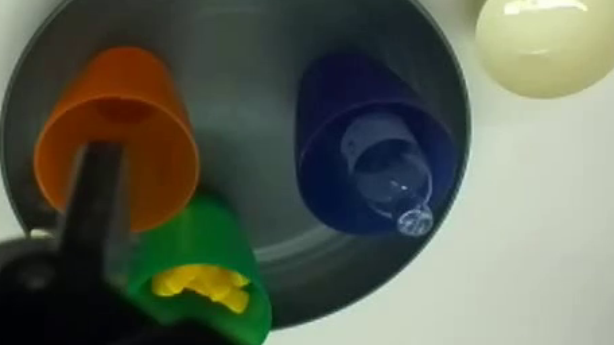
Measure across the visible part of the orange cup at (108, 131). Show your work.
True span ≈ 7.6 cm
Endpoints: (52, 115), (198, 157)
Span in pixels = √((198 − 52)² + (157 − 115)²) = 152 px
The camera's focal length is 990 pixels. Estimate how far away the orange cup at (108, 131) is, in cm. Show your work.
Distance from the camera = focal length × true span / span in pixels = 990 × 7.6 / 152 = 49.5 cm
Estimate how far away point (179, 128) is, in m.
0.49
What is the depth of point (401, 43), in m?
0.51
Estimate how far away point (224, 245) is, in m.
0.52
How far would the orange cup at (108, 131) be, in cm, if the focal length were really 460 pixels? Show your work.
Distance from the camera = focal length × true span / span in pixels = 460 × 7.6 / 152 = 23.0 cm
